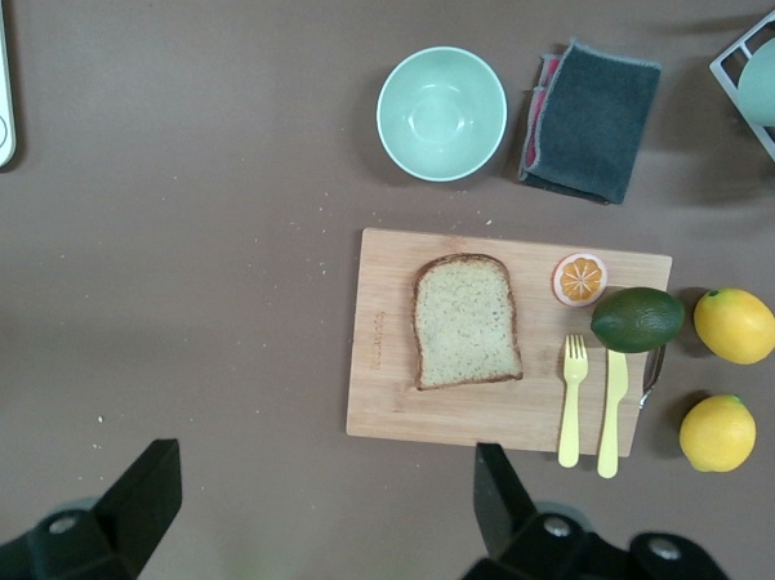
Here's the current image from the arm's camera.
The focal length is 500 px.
[request] Left or right of the gripper: the yellow plastic fork seen at (x=575, y=361)? Format: JSON
[reply] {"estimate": "right"}
[request] Is it a move to the right to line the TCP up with the cutting board seen at (x=519, y=413)? Format: JSON
[reply] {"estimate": true}
[request] In the wrist-mounted camera's frame, is an up or a down shift needed to point at the mint green bowl seen at (x=441, y=106)? Format: JSON
[reply] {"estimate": "up"}
[request] Determine the axial distance between the fingertips and the yellow plastic fork seen at (x=575, y=361). (in centimeters) No need to be exact. Format: JSON
[reply] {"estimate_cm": 36}
[request] Looking at the image, does the small orange slice seen at (x=578, y=280) sit to the right of the end effector? Format: JSON
[reply] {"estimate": true}
[request] Given the gripper's current pointing direction, how far ahead of the fingertips is the cutting board seen at (x=519, y=413), in centimeters? No need to be exact. Format: JSON
[reply] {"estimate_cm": 38}
